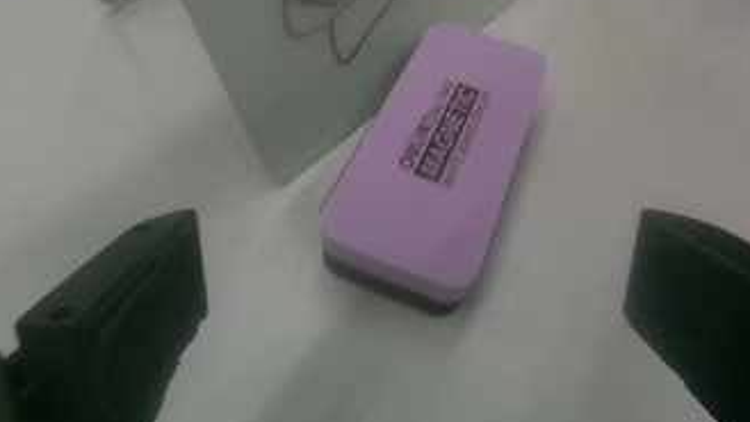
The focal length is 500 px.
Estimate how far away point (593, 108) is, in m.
0.218
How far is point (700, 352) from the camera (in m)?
0.076
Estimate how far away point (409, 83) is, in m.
0.182
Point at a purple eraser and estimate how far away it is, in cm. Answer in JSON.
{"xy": [409, 213], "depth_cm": 15.3}
